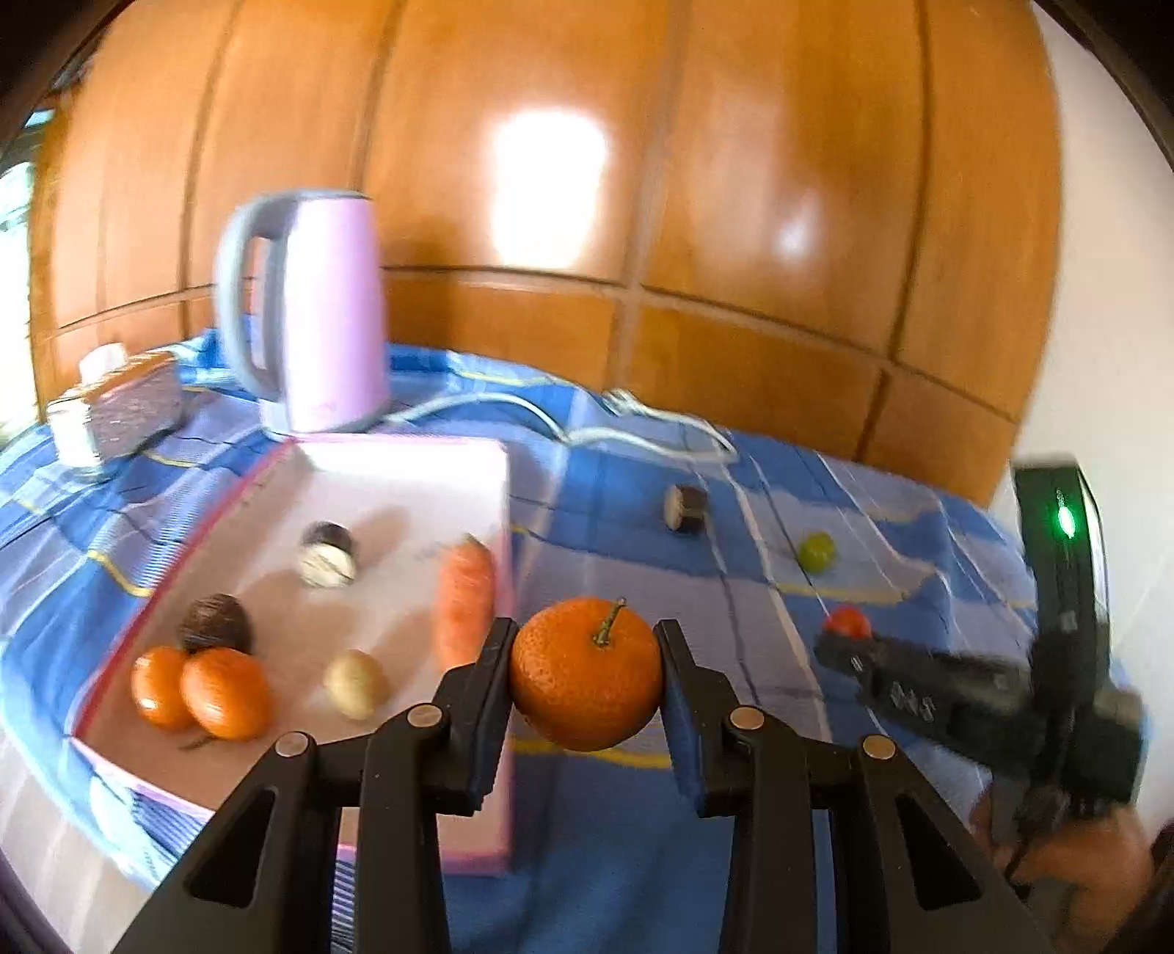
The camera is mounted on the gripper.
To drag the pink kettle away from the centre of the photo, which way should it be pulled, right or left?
left
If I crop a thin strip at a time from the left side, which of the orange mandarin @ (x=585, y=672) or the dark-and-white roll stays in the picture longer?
the orange mandarin
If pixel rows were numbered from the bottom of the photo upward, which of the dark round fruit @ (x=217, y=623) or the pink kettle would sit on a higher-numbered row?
the pink kettle
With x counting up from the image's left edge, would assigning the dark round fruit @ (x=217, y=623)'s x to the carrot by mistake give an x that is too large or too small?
too small
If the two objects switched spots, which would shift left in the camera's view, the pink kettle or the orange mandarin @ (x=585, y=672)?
the orange mandarin
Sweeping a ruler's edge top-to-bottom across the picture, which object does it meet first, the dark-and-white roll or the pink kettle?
the pink kettle
